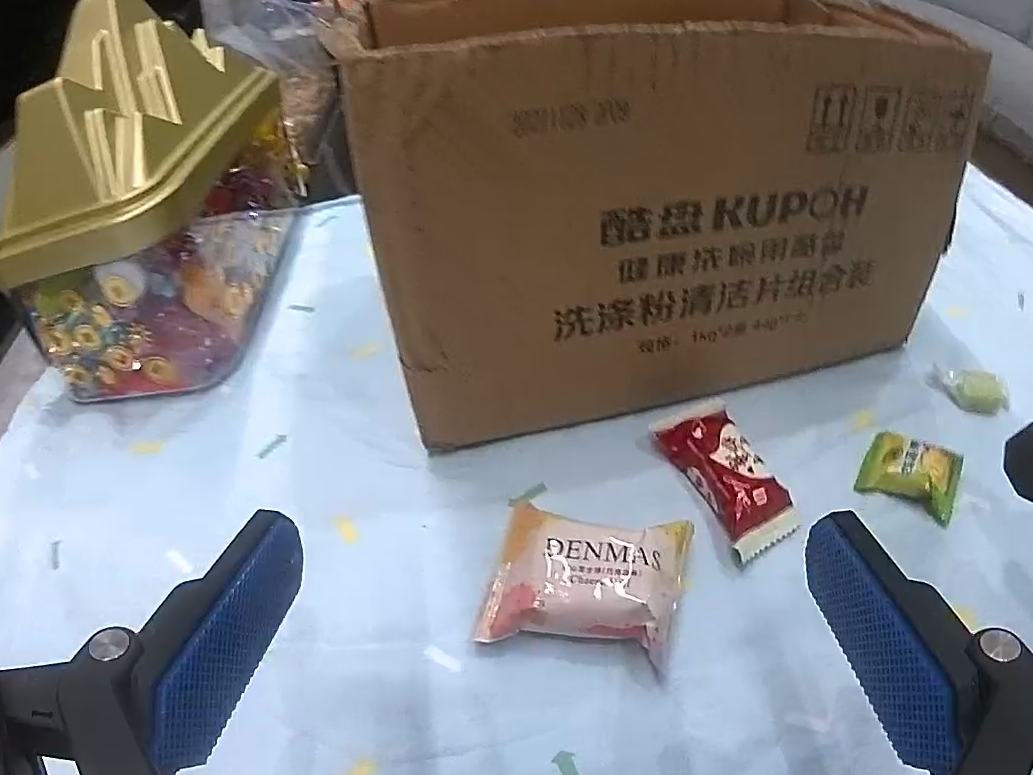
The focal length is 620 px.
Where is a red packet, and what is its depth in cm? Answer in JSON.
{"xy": [728, 464], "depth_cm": 20.3}
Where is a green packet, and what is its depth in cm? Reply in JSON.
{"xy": [911, 464], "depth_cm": 20.2}
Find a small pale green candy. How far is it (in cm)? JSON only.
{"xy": [977, 389], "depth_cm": 23.4}
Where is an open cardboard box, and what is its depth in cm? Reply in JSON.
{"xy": [662, 201], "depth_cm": 18.3}
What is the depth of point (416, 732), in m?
0.151
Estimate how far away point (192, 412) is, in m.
0.253
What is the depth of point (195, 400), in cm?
25.9
